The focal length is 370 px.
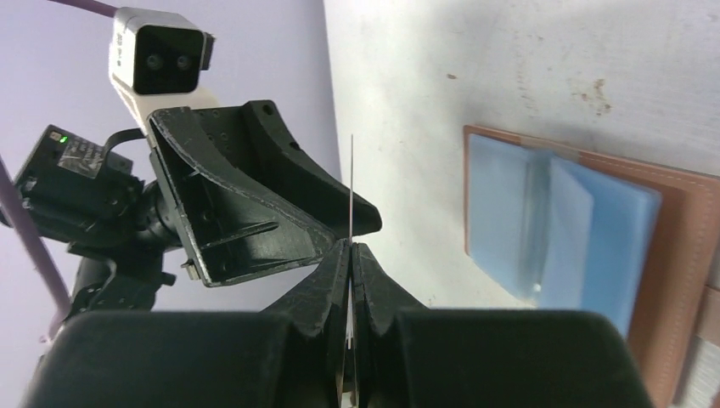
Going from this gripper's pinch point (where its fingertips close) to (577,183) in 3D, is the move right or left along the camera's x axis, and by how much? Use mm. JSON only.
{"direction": "right", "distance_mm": 111}

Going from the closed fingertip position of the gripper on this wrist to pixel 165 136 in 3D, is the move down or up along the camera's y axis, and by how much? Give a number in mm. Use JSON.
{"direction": "up", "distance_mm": 53}

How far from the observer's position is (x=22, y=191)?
0.220m

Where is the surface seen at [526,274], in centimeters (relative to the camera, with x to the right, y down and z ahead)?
(10.4, 4.3, 22.4)

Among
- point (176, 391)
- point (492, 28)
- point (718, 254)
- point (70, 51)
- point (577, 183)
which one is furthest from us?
point (70, 51)

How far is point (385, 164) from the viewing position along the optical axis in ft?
1.499

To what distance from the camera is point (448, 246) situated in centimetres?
33.5

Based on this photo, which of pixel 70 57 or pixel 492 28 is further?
pixel 70 57

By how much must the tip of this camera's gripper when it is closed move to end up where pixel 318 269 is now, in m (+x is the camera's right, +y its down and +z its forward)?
(-0.008, 0.001, -0.042)

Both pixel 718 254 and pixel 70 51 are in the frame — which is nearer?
pixel 718 254

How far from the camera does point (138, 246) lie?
0.943ft

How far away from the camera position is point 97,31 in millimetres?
552

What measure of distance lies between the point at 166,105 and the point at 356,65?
0.314 metres

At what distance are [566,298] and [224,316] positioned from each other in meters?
0.201

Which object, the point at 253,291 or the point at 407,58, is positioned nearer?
the point at 407,58

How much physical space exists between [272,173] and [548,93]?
166mm

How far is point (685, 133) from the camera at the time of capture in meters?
0.133

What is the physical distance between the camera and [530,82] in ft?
0.659

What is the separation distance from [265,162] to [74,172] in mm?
123

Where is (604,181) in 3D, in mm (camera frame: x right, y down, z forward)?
(108, -10, 159)

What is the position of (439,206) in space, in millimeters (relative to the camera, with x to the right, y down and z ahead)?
(75, 2, 337)

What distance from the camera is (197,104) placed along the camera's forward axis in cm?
24.1

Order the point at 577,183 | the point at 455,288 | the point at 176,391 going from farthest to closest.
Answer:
1. the point at 455,288
2. the point at 577,183
3. the point at 176,391

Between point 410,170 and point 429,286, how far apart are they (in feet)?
0.417

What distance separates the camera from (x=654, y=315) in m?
0.156

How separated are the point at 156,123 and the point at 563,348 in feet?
0.682

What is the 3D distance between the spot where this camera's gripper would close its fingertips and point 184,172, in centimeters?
10.8
